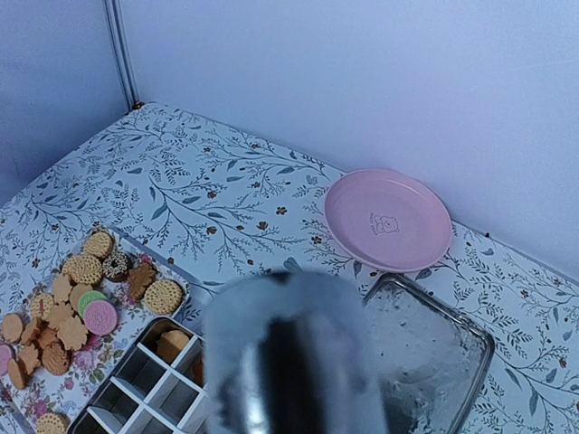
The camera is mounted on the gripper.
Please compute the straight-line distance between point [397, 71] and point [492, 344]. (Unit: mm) 387 mm
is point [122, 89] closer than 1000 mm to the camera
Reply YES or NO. YES
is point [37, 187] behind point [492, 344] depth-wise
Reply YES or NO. YES
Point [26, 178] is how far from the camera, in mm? 540 mm
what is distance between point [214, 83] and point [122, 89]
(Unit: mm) 329 mm
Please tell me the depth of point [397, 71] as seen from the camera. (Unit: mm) 381 mm
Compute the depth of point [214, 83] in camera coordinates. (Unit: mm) 571 mm
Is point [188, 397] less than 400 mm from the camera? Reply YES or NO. YES
